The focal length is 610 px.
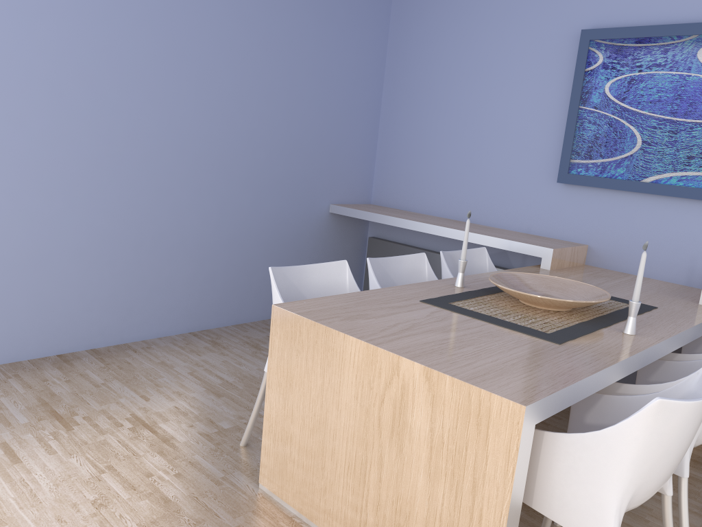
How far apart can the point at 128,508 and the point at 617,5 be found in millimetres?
3567

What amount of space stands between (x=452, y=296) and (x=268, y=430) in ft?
3.05

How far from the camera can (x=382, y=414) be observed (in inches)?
71.8

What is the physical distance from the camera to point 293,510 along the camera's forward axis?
2162 millimetres

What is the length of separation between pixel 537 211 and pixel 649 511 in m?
2.02

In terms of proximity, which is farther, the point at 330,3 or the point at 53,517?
the point at 330,3

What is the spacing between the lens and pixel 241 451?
2.55 m

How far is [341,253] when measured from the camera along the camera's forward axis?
4.83 meters

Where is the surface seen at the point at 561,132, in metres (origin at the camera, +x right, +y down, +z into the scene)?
(1.31, -0.81, 3.79)

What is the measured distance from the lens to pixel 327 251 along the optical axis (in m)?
4.71

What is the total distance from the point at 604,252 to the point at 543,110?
979 mm

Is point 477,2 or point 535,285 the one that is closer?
point 535,285

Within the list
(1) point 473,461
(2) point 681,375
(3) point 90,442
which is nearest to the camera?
(1) point 473,461

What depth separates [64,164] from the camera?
10.5ft

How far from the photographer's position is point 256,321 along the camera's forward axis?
4.35 metres

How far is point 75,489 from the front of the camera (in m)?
2.18

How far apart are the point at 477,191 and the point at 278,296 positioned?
228 cm

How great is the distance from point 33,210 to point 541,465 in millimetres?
2750

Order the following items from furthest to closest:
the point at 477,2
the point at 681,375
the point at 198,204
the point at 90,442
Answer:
1. the point at 477,2
2. the point at 198,204
3. the point at 90,442
4. the point at 681,375

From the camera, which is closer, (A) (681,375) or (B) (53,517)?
(B) (53,517)

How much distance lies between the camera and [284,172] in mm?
4251

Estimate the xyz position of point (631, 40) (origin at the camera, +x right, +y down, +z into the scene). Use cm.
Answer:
(157, -124, 340)

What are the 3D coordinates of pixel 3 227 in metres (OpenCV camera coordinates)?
(-1.75, -0.18, 3.05)
